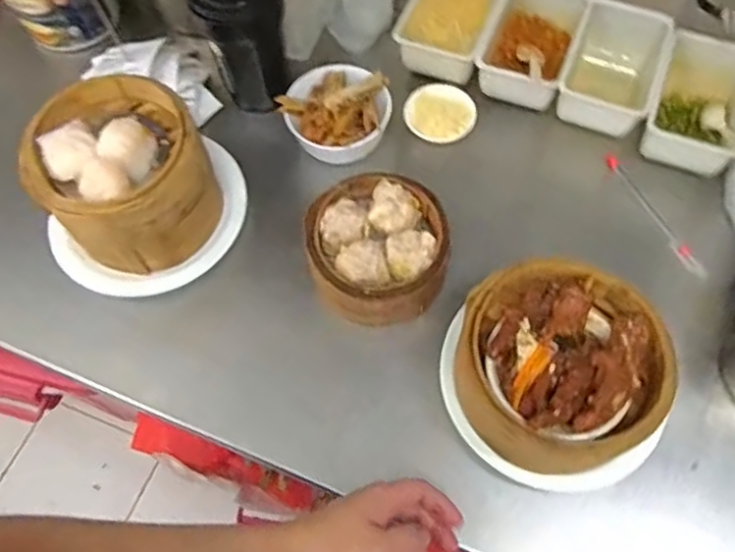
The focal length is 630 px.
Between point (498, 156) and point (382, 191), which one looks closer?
point (382, 191)

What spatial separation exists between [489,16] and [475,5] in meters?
0.019

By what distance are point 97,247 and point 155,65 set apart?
23.4cm

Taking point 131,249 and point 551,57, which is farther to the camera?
point 551,57

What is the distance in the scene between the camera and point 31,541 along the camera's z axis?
0.370m

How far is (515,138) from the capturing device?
72.3 cm

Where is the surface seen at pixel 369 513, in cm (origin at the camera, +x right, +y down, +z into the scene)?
(0.2, 16.1, 42.9)

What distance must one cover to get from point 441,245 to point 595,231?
11.17 inches

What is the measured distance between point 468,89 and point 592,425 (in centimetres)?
40.2

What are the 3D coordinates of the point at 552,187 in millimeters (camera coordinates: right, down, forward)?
(221, -105, 741)

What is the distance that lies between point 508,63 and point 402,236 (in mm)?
259

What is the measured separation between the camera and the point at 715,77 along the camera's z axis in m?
0.633

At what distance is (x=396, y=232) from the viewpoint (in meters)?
0.563

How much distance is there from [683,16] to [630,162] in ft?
0.643

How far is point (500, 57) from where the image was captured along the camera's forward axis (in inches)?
27.30

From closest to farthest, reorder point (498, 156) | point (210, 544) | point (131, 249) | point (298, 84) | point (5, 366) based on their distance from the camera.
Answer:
1. point (210, 544)
2. point (131, 249)
3. point (298, 84)
4. point (498, 156)
5. point (5, 366)

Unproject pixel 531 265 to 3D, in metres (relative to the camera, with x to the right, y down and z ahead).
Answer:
(0.135, -0.009, 0.512)

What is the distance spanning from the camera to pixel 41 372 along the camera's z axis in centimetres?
91.6

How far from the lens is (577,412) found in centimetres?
46.0

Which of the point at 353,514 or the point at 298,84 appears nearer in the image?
the point at 353,514

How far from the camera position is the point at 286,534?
16.13 inches

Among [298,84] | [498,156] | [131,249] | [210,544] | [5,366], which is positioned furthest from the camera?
[5,366]

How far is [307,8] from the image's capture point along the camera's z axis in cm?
73.4
